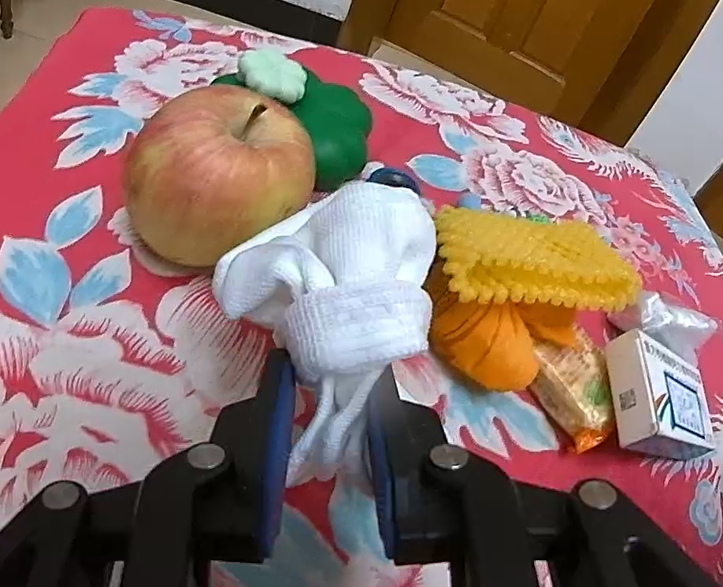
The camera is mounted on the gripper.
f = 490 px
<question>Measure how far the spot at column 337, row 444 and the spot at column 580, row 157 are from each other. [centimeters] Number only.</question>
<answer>34.4</answer>
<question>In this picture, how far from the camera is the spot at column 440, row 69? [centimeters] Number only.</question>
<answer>159.8</answer>
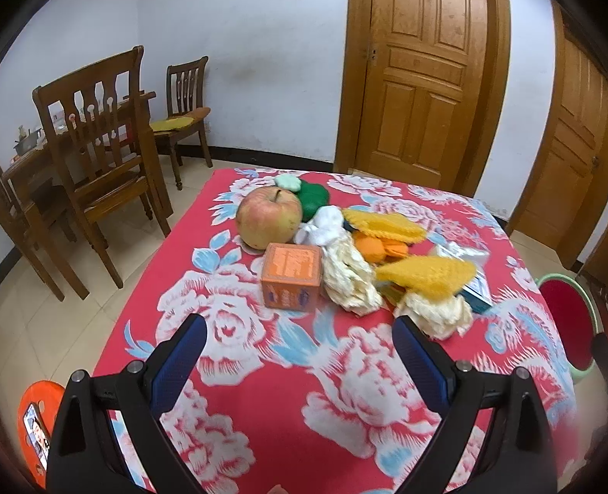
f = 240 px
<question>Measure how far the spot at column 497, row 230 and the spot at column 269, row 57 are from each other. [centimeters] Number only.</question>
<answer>157.4</answer>
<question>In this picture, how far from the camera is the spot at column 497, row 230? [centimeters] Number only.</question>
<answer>33.9</answer>
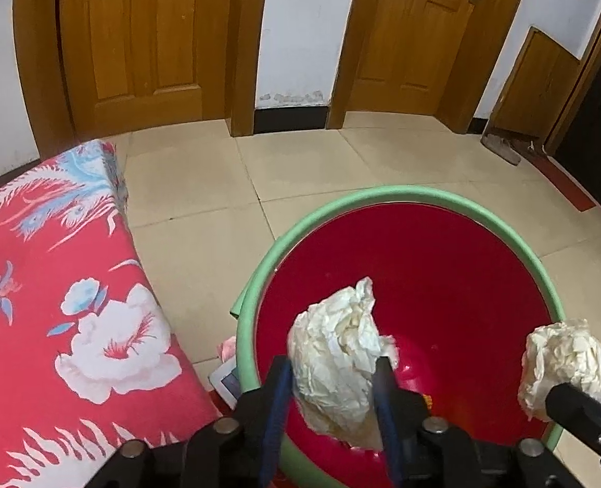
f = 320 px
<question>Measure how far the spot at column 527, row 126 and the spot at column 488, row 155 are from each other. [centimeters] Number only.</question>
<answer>66.7</answer>
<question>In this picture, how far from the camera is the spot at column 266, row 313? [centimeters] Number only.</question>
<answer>20.9</answer>
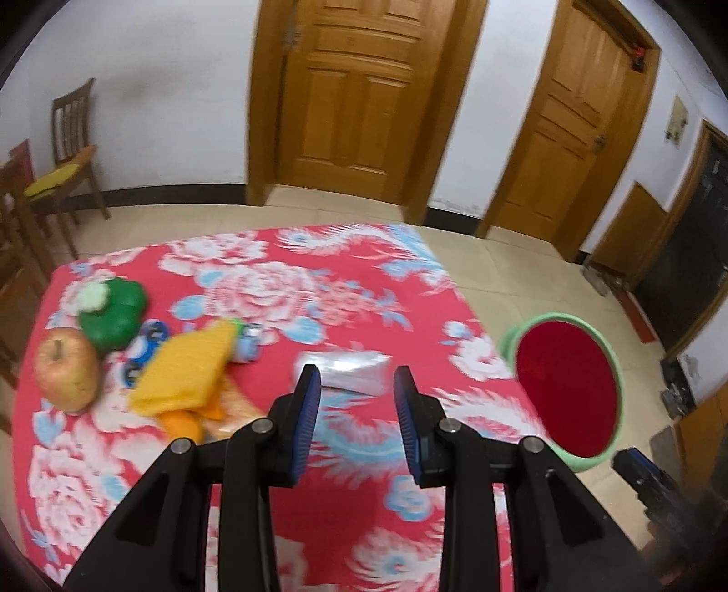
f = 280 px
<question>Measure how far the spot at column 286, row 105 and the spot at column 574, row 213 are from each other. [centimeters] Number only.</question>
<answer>207.9</answer>
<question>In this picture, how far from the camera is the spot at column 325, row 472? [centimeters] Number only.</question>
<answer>17.1</answer>
